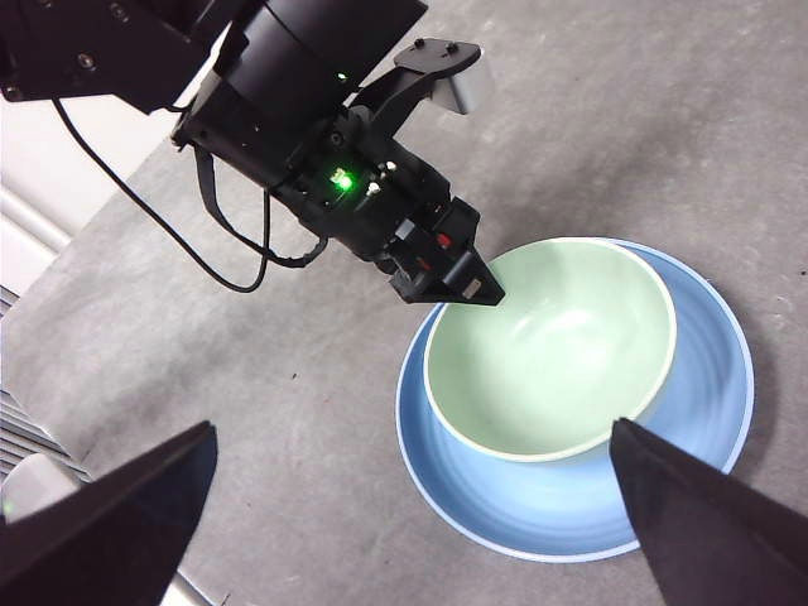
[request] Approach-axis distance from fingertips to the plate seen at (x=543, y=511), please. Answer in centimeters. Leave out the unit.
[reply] 14.4
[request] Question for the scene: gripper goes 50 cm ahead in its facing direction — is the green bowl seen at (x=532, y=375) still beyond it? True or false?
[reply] False.
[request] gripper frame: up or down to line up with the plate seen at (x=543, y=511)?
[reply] down
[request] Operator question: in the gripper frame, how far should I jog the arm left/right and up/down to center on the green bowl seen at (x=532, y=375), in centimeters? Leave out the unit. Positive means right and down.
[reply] +7.2, +9.8
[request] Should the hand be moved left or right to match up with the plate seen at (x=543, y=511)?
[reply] right
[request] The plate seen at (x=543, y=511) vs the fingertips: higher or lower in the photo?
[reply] Lower.
